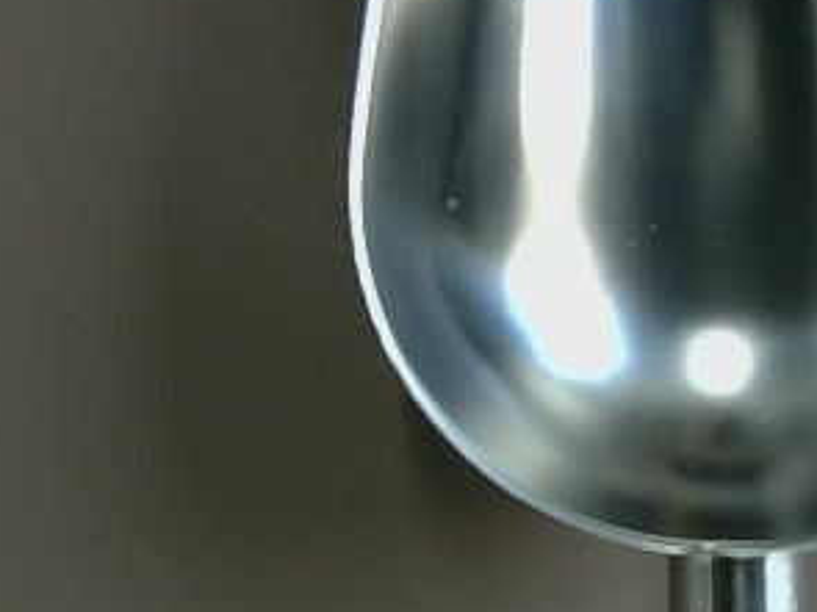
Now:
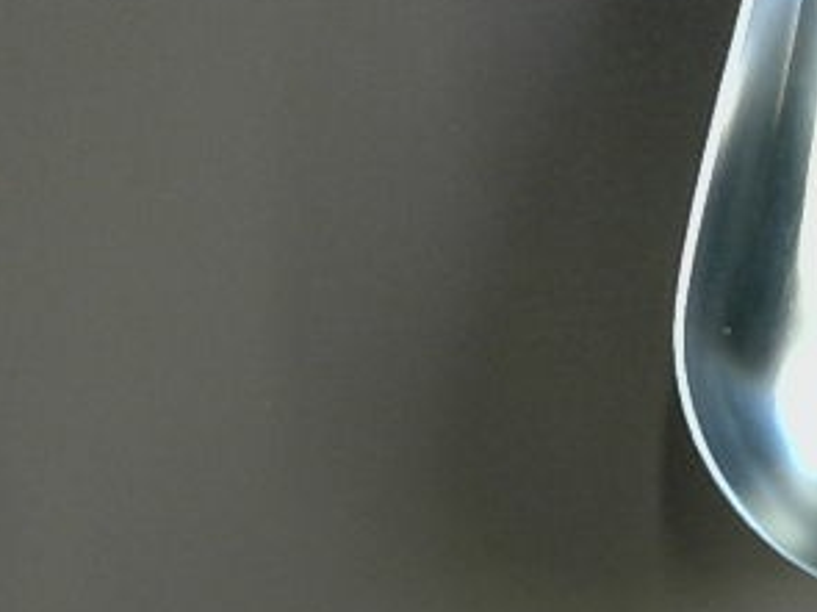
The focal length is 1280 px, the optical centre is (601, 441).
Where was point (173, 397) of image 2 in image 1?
out of view
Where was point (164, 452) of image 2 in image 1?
out of view
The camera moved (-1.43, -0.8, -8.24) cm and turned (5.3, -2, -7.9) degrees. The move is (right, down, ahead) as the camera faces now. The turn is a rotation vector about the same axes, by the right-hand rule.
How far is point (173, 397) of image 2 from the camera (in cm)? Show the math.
Match in image 1: out of view, so can't triangulate
Depth ~ 29.4 cm
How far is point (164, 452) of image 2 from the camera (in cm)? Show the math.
Match in image 1: out of view, so can't triangulate
Depth ~ 29.5 cm
